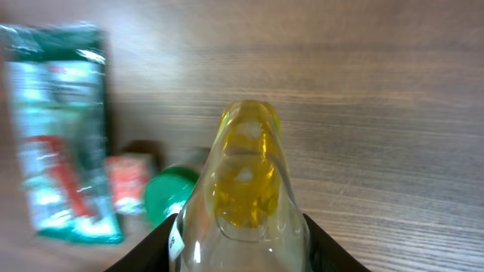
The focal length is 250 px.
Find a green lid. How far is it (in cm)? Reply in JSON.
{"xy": [169, 189], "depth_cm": 21.6}
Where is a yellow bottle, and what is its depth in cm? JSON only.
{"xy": [239, 233], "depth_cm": 6.9}
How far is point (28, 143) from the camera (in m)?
0.358
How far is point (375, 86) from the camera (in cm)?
23.5
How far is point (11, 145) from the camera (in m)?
0.367
